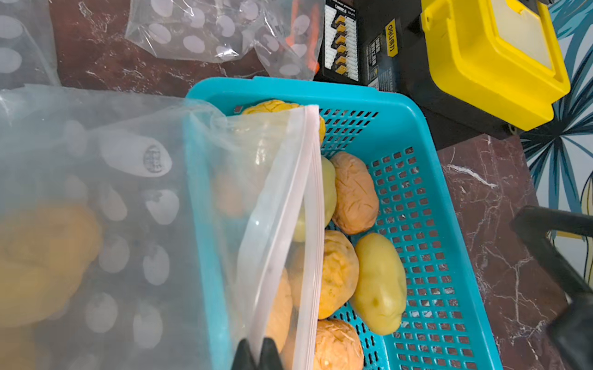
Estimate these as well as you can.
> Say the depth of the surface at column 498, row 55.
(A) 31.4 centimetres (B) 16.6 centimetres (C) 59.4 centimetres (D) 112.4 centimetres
A
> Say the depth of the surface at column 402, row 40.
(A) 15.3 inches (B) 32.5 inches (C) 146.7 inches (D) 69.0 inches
A
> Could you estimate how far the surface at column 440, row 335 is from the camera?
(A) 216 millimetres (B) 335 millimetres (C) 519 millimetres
B
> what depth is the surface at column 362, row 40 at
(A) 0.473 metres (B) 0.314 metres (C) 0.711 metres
A
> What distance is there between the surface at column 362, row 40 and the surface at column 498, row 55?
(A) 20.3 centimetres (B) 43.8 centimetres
A
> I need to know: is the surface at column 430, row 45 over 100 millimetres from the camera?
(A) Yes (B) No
A
